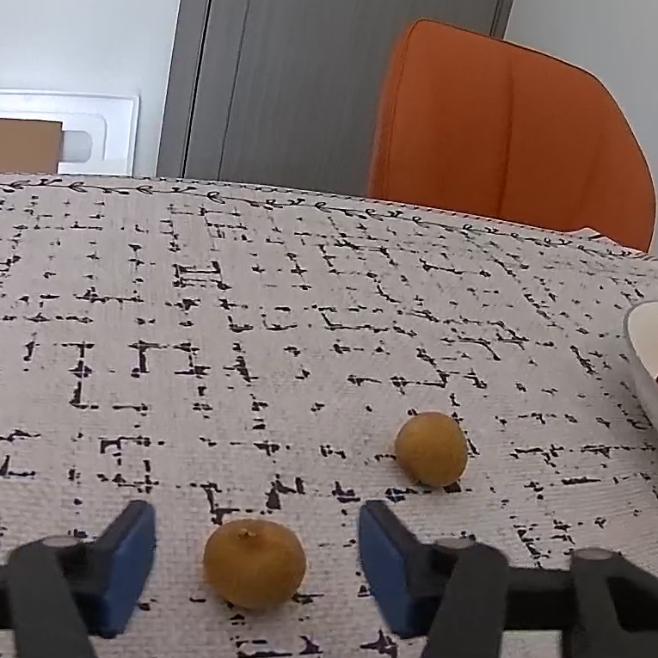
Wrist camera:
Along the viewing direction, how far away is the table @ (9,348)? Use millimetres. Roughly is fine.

248 millimeters.

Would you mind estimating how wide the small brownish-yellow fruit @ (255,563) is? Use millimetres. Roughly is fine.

29 millimeters.

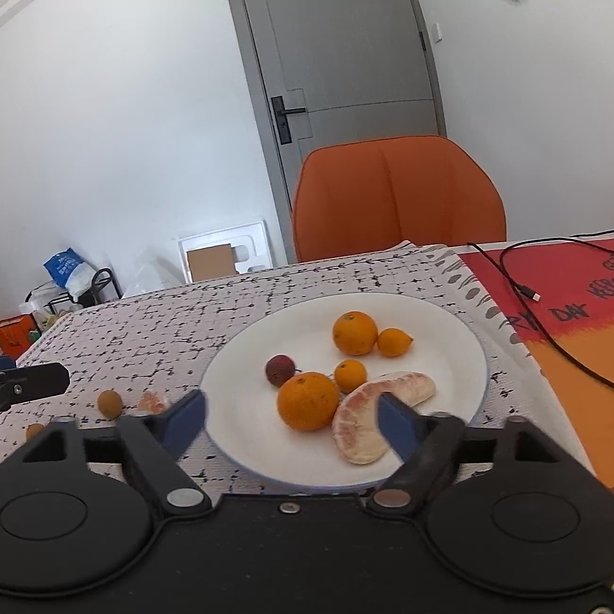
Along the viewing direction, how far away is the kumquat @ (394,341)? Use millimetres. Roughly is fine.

276 millimeters.

